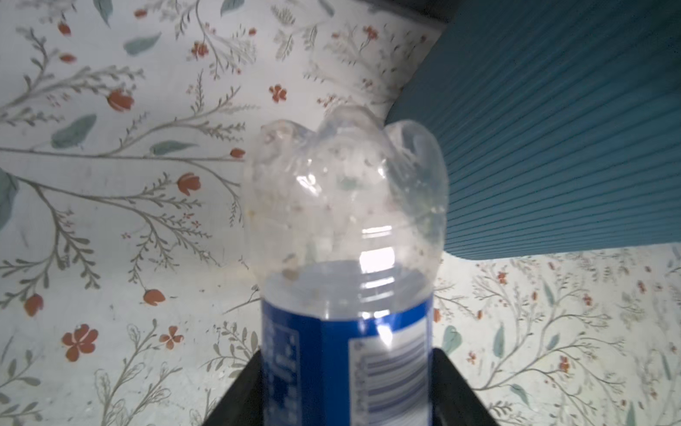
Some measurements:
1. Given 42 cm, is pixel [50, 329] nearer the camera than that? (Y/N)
Y
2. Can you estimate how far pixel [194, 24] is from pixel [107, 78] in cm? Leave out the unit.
8.2
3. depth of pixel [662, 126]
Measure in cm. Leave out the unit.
10.9
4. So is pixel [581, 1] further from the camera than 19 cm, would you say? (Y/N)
N
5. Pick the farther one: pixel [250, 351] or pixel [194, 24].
pixel [194, 24]
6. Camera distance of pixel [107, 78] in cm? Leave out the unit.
21.2
